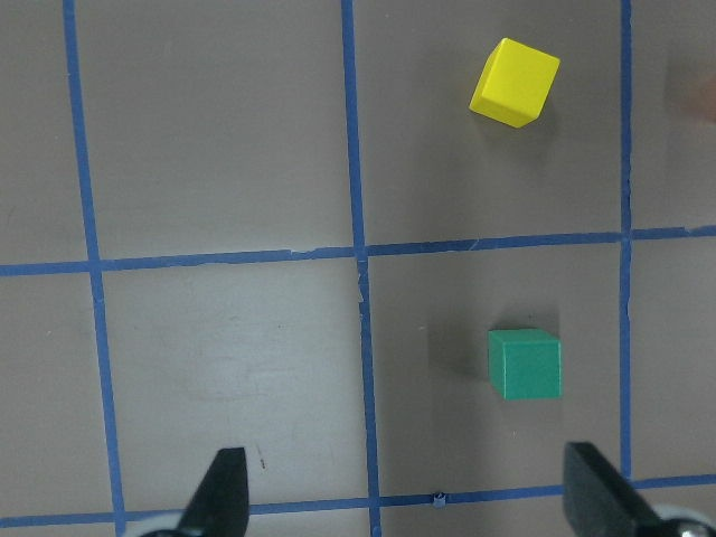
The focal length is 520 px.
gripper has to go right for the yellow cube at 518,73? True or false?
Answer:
True
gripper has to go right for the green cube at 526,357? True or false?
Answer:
True
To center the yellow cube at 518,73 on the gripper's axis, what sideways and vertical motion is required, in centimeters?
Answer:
10.9 centimeters to the right, then 18.3 centimeters up
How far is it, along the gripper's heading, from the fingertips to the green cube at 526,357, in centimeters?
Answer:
About 26.8 centimeters
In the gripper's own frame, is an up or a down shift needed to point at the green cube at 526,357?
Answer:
Down
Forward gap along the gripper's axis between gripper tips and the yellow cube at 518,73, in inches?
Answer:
About 10.7 inches
